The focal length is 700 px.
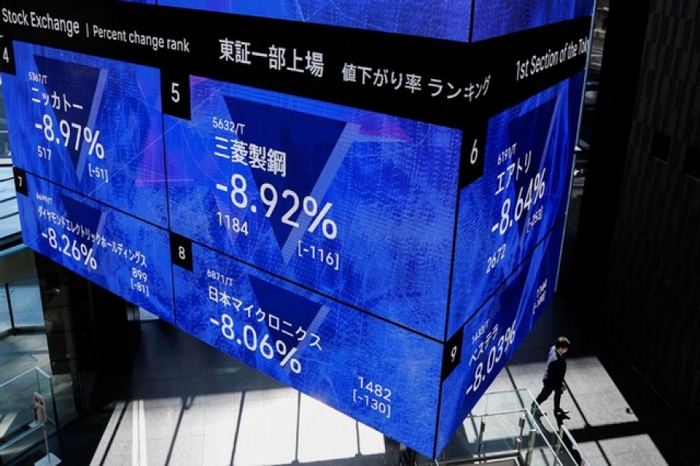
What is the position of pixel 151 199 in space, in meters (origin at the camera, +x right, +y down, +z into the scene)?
(-1.39, -0.23, 4.91)

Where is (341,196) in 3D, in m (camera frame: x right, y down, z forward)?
(-0.05, -0.19, 3.72)

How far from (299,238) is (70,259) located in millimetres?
2750

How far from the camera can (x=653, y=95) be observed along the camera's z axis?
38.6 ft

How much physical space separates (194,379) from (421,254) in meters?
9.94

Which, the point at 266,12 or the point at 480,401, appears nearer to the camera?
the point at 266,12

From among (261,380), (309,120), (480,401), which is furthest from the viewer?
(261,380)

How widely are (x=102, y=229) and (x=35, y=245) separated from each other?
3.92 feet

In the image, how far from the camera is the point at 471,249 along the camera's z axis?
356cm

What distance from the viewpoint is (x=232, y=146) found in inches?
166

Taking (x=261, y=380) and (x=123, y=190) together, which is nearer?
(x=123, y=190)

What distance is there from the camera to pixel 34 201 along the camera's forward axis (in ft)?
19.8

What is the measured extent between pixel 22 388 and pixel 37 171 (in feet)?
20.9

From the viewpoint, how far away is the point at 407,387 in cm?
388

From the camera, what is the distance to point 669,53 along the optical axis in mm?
11188

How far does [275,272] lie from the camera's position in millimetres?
4281

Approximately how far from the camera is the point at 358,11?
11.0ft

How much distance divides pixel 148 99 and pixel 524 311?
9.93 feet

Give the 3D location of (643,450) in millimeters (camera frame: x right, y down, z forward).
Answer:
(4497, 3341, 10766)

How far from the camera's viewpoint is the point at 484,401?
368 inches

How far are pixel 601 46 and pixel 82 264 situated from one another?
10782 mm

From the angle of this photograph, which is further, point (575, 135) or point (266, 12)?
point (575, 135)

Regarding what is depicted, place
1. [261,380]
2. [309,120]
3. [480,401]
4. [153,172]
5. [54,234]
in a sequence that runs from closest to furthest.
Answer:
[309,120] → [153,172] → [54,234] → [480,401] → [261,380]
